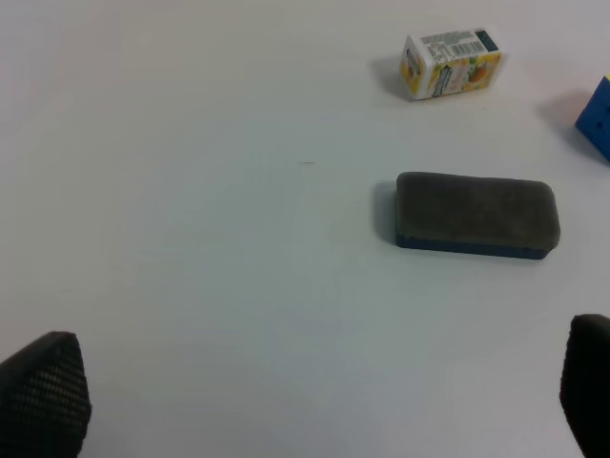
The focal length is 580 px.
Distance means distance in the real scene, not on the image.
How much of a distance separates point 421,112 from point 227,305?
23.9 centimetres

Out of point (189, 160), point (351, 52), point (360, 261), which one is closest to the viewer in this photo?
point (360, 261)

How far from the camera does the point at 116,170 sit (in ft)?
1.456

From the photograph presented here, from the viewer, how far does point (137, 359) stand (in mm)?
362

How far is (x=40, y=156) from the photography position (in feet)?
1.469

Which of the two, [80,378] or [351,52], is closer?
[80,378]

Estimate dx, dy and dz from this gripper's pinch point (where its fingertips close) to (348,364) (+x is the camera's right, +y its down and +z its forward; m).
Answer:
(0.022, 0.057, 0.248)

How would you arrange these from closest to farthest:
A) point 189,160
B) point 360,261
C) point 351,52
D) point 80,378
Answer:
1. point 80,378
2. point 360,261
3. point 189,160
4. point 351,52

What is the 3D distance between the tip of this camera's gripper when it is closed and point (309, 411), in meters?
0.243

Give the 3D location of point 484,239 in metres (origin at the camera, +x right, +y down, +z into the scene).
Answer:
(0.122, 0.007, 0.402)

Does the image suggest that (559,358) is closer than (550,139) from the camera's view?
Yes

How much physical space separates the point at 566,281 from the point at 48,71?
44.5 centimetres

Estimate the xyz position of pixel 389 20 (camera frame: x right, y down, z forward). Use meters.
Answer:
(0.078, -0.200, 0.559)

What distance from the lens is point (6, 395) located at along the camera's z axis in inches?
3.63

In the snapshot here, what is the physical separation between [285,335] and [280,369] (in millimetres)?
23

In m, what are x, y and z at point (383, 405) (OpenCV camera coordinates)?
(0.046, 0.106, 0.354)

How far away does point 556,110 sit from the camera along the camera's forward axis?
0.504 meters

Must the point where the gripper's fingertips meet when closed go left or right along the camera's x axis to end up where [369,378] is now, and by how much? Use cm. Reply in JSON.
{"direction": "right", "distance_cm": 3.5}

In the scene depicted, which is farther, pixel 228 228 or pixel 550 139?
pixel 550 139

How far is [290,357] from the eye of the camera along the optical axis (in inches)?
14.49

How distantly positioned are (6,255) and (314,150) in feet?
0.770

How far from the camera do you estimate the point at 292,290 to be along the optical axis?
395mm

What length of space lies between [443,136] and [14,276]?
0.337 meters

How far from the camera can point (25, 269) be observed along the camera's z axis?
0.394m

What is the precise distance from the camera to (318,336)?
377 millimetres

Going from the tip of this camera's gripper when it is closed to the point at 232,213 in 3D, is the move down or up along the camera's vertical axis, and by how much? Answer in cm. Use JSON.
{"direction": "up", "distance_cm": 4.0}

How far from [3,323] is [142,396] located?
0.341 ft
